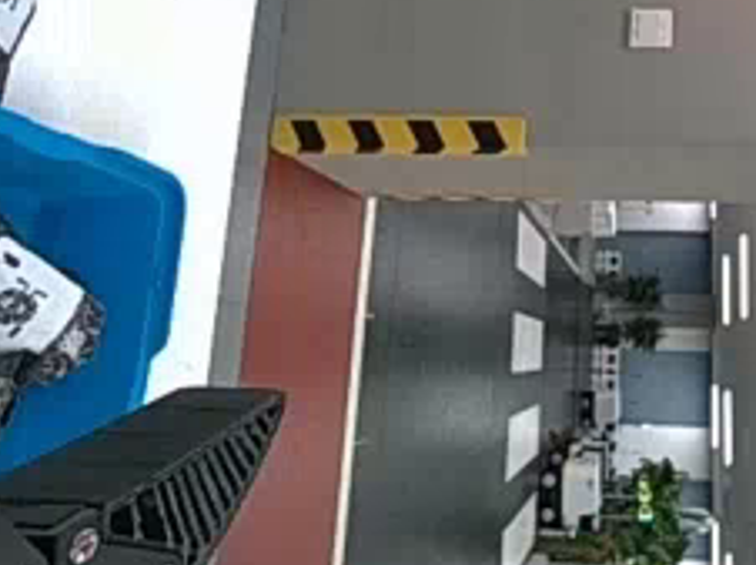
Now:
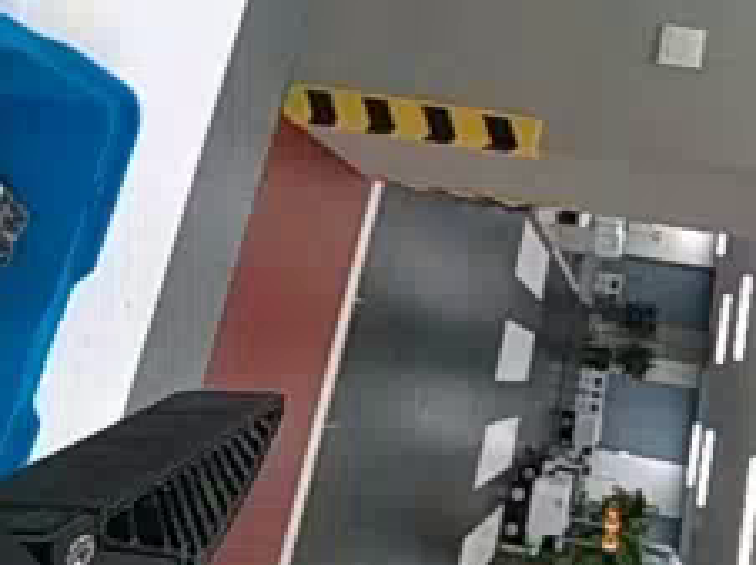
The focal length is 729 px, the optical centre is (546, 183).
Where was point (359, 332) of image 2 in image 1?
[374, 346]
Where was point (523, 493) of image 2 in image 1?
[554, 478]
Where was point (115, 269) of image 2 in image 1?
[177, 338]
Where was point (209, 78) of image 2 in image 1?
[226, 145]
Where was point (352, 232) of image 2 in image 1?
[354, 251]
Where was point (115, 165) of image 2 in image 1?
[171, 248]
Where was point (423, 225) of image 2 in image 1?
[421, 233]
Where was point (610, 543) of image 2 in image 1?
[645, 513]
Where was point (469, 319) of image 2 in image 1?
[478, 317]
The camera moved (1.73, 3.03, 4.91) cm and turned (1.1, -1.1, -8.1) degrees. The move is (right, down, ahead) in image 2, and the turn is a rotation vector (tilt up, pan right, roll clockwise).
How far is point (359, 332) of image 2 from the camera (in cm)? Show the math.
In image 1: (374, 346)
Lens distortion: small
Corrected for the turn = (374, 346) rotated by (-1.1, 1.1, 8.1) degrees = (366, 335)
Disparity in x = 366 − 359 = 7 px, too small to triangulate
Estimated depth ≈ 322.0 cm
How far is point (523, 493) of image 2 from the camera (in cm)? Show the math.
In image 1: (554, 478)
Lens distortion: small
Corrected for the turn = (554, 478) rotated by (-1.1, 1.1, 8.1) degrees = (525, 493)
Disparity in x = 525 − 523 = 2 px, too small to triangulate
Estimated depth ≈ 823.3 cm
